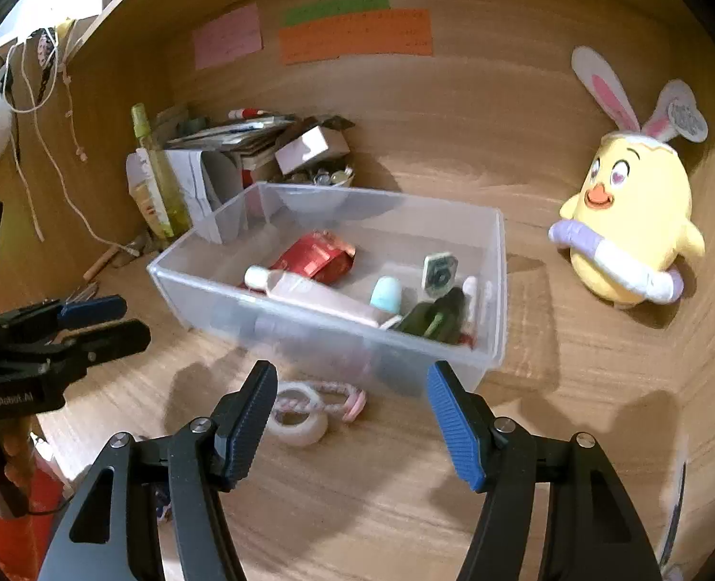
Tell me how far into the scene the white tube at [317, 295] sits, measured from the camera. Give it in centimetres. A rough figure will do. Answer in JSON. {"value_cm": 23}
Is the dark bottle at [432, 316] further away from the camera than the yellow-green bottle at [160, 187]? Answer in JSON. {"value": false}
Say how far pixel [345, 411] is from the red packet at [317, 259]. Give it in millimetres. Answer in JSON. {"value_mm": 141}
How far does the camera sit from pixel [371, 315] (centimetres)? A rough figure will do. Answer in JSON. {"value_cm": 21}
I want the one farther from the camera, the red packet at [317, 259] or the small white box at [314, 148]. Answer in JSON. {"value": "small white box"}
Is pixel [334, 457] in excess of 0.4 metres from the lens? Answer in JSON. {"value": false}
